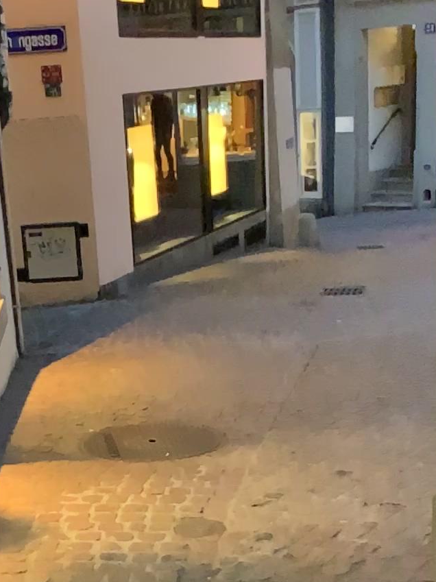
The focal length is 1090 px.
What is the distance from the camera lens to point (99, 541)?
3836 millimetres

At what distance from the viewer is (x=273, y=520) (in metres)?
3.94

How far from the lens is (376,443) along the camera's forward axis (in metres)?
4.77

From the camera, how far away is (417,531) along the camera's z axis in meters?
3.64

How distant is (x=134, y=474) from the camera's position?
4609 millimetres
